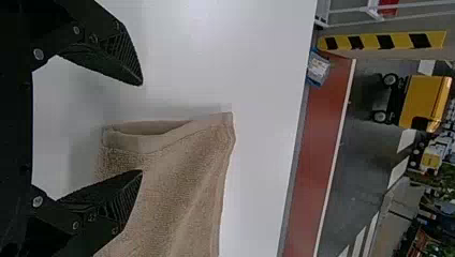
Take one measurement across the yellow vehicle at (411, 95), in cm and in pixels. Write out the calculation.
Real size ≈ 71.3 cm
Endpoints: (405, 128), (416, 75)
Size in pixels = sqrt((416 - 405)^2 + (128 - 75)^2) = 54 px
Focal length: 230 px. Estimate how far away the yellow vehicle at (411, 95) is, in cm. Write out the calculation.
Distance from the camera = focal length * real size / size in pixels = 230 * 71.3 / 54 = 303.7 cm
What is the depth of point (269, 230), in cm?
44.7
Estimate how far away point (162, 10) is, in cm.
22.8
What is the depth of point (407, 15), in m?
1.406
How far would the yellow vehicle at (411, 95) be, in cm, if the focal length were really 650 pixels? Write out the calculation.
Distance from the camera = focal length * real size / size in pixels = 650 * 71.3 / 54 = 858.2 cm
